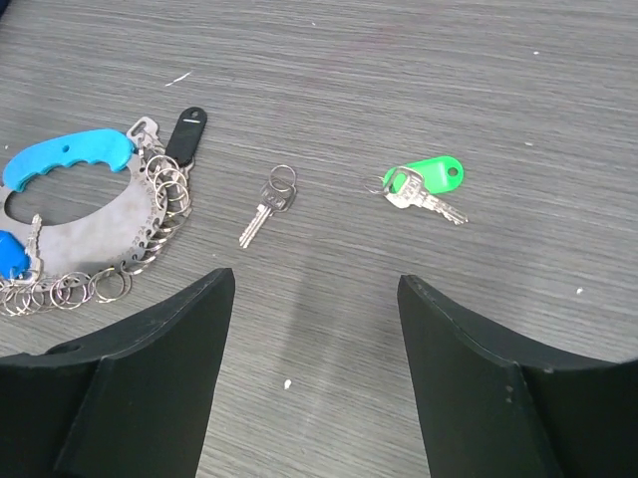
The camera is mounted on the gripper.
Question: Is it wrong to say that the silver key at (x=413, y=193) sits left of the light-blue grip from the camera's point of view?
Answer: Yes.

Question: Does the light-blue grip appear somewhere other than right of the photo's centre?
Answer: Yes.

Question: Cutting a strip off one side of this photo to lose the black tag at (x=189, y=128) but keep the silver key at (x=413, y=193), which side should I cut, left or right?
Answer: Left.

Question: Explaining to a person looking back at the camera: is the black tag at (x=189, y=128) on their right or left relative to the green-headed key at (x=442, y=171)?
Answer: Right.

